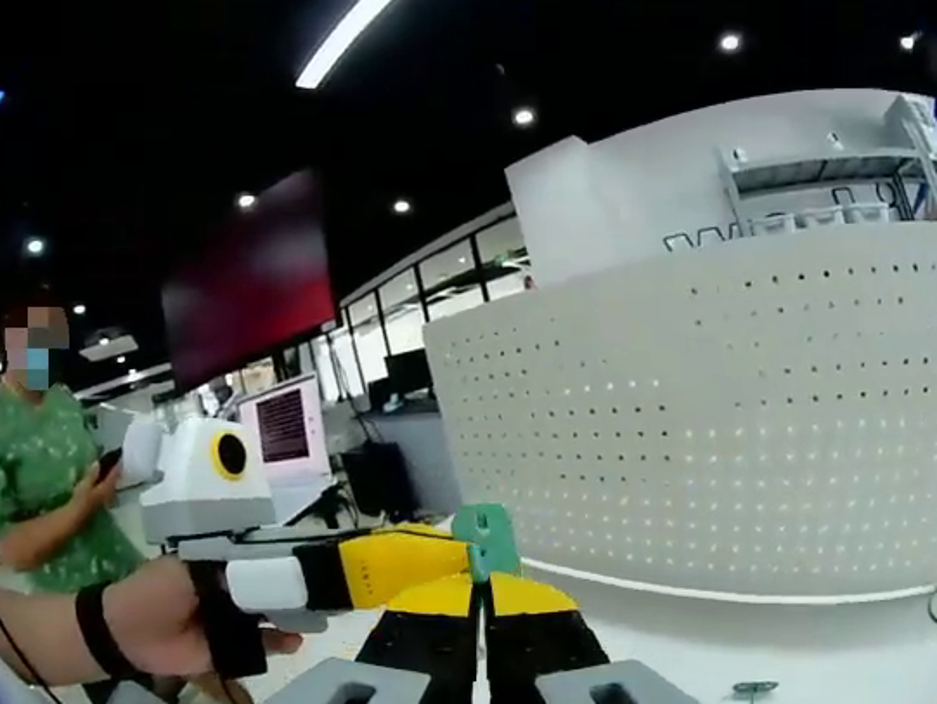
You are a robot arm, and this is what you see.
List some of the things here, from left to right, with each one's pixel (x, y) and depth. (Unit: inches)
1. large display screen: [264, 281]; 24.1 in
2. white computer monitor: [284, 422]; 30.7 in

